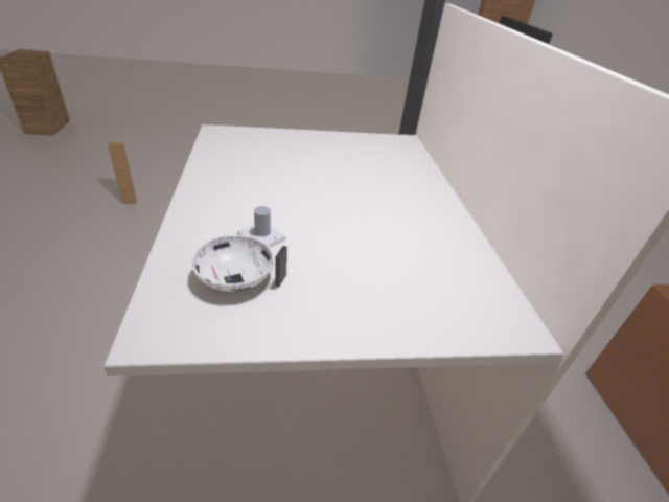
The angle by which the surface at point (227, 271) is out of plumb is 90°.
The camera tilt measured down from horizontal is 37°.
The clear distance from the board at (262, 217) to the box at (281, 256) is 91mm.
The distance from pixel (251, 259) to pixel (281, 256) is 116mm.
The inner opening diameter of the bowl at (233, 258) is 160mm.
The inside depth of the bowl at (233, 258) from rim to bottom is 40mm.
